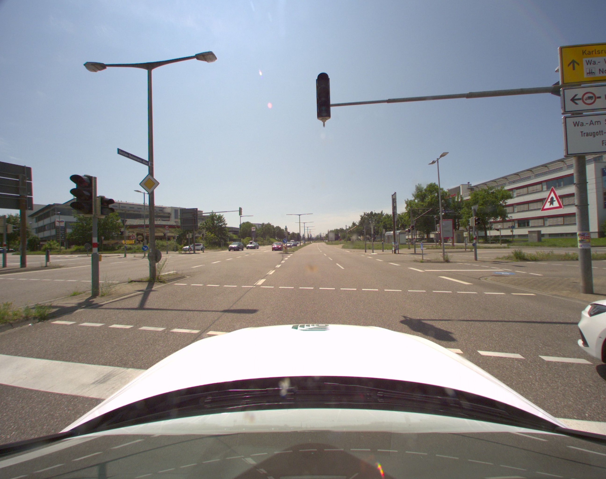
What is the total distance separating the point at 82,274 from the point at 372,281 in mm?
13824

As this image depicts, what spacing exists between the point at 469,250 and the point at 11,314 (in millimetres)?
29686

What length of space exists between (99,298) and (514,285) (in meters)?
12.7

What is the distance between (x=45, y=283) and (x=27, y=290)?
1.51 meters

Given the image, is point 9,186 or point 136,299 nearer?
point 136,299

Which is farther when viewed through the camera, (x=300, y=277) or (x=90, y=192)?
(x=300, y=277)

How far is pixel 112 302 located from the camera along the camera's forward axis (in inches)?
240

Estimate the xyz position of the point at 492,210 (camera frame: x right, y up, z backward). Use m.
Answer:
(33.08, 4.84, -40.54)

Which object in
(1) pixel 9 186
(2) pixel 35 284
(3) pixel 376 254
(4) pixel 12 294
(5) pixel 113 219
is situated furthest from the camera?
(5) pixel 113 219

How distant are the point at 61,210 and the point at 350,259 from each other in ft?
302

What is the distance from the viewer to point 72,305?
568cm

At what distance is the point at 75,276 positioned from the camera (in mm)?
10735

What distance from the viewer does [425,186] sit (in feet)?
203

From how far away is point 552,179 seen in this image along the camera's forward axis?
40.0m

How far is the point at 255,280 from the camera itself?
9.14m

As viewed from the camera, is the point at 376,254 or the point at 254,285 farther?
the point at 376,254

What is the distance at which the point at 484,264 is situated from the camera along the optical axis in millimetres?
13004

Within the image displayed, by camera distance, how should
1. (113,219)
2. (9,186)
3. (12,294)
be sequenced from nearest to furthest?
1. (12,294)
2. (9,186)
3. (113,219)

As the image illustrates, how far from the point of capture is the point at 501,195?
3812 centimetres

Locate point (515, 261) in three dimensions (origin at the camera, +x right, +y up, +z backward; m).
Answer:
(13.16, -1.45, -14.32)

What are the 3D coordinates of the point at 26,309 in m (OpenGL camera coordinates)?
(-5.86, -1.47, -4.73)

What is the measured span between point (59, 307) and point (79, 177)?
364 cm

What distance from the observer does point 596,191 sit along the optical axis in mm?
34274
